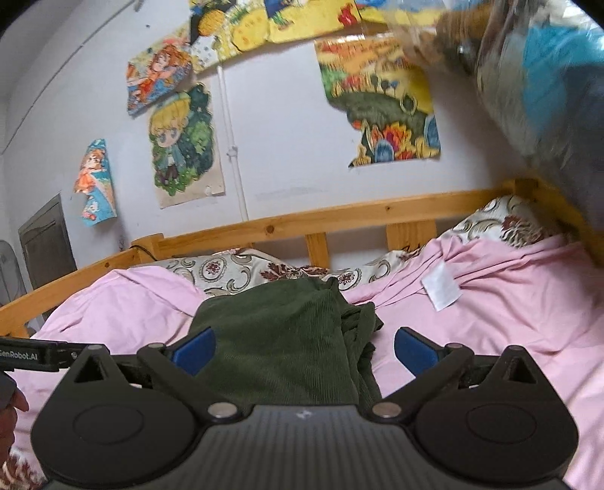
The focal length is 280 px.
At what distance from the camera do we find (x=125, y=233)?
0.857 metres

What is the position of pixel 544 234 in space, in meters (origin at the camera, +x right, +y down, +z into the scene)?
(0.412, -0.056, 0.362)

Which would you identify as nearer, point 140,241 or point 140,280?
point 140,280

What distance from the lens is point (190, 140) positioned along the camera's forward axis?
2.323 feet

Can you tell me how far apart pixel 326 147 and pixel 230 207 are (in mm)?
300

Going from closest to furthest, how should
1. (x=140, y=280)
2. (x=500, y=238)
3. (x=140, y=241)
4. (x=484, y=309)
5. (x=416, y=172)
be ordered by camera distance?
(x=484, y=309) < (x=500, y=238) < (x=140, y=280) < (x=416, y=172) < (x=140, y=241)

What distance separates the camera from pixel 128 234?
2.803 ft

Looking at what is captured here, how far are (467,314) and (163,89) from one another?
99.7cm

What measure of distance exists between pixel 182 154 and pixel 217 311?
60.1cm

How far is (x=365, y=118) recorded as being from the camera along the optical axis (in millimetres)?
616

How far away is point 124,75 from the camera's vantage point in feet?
2.314

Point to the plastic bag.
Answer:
[529,75]

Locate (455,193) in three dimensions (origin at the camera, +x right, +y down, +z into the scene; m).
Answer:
(0.337, -0.166, 0.571)

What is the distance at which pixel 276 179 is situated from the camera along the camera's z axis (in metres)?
0.699

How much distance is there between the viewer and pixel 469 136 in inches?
22.67

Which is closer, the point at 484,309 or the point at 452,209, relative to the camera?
the point at 484,309

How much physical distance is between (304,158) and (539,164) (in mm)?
534

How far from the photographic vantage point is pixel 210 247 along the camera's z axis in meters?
0.697
